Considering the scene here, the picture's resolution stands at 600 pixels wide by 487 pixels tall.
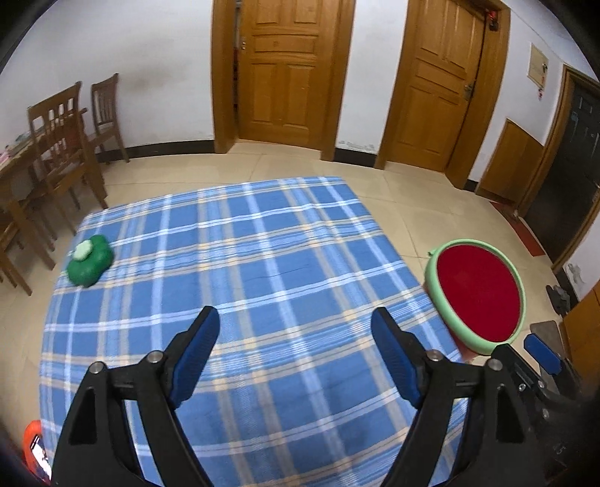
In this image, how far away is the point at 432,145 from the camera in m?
1.771

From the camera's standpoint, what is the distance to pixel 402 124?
64.81 inches

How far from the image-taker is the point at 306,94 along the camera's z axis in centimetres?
156.5

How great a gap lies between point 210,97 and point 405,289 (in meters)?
1.828

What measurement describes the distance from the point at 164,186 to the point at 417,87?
212.3cm

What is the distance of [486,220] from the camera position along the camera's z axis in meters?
1.474

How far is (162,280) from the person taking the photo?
0.261 meters

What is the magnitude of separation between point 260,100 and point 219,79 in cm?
45.0

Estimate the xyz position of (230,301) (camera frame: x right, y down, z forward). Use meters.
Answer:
(-0.076, 0.061, 0.253)

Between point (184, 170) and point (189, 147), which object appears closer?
point (184, 170)

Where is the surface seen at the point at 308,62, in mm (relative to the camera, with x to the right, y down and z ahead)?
(88, -1434, 1357)

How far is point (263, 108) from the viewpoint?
171.7 centimetres

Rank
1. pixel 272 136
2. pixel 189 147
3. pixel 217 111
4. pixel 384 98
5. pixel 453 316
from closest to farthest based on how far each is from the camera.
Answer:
1. pixel 453 316
2. pixel 384 98
3. pixel 217 111
4. pixel 189 147
5. pixel 272 136

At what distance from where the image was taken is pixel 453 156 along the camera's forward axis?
5.838 ft

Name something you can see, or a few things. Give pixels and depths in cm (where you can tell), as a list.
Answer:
- white lid (82,250)
- blue plaid cloth (240,285): 26.8 cm
- table (22,156)

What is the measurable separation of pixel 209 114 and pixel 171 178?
589 mm

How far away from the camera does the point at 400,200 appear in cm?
146.1

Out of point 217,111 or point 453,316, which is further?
point 217,111
